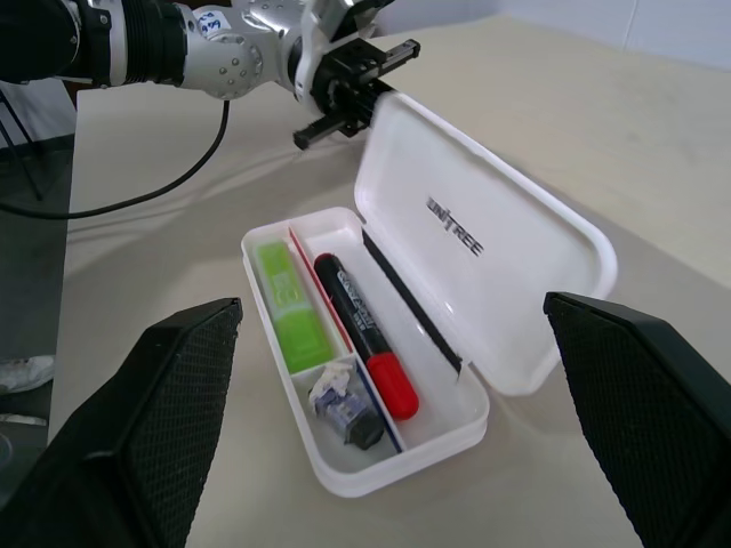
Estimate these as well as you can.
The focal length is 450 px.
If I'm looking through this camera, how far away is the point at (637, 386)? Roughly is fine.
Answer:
3 inches.
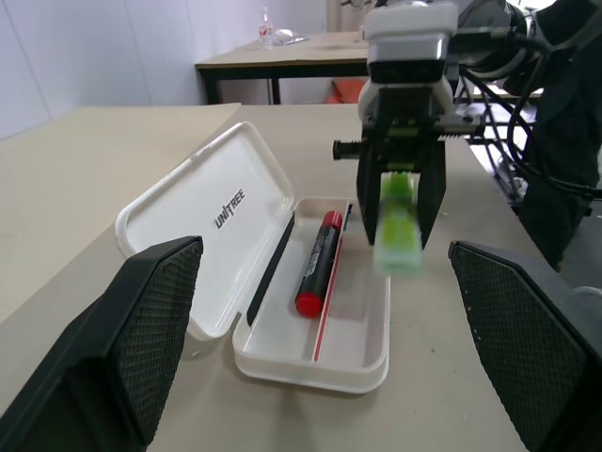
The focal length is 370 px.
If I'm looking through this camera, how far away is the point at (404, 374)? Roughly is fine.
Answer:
8 inches.
